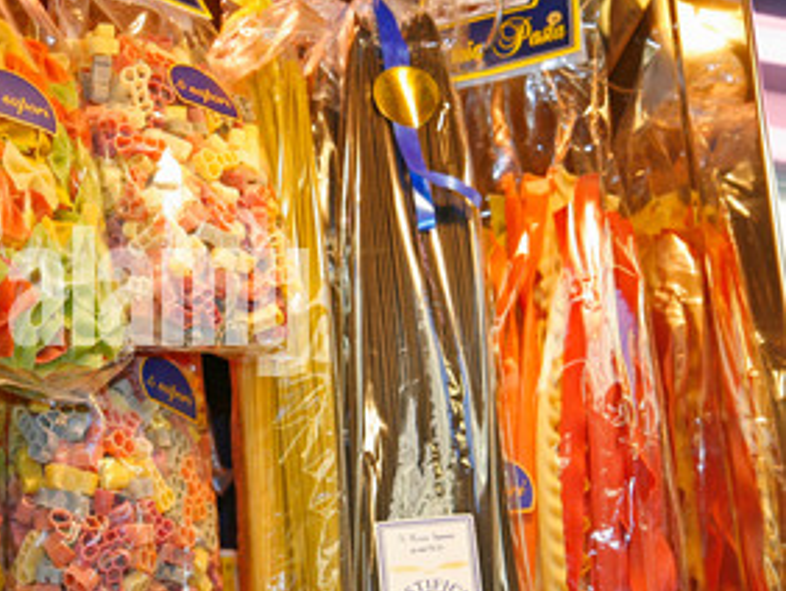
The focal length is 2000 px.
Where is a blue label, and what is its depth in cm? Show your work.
Position in the image: (522, 34)
Edge pixels: (455, 73), (575, 4)
Size in the image = √((575 - 455)² + (73 - 4)²) = 138 px
Actual size ≈ 9.8 cm
Distance = focal length · actual size / size in the image = 2000 · 9.8 / 138 = 142.0 cm
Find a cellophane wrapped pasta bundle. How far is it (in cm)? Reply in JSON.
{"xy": [575, 388], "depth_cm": 129.0}
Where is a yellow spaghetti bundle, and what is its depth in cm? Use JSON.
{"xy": [291, 453], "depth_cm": 128.0}
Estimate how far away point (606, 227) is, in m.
1.34
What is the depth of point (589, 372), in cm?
129.1
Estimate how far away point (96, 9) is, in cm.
133.9
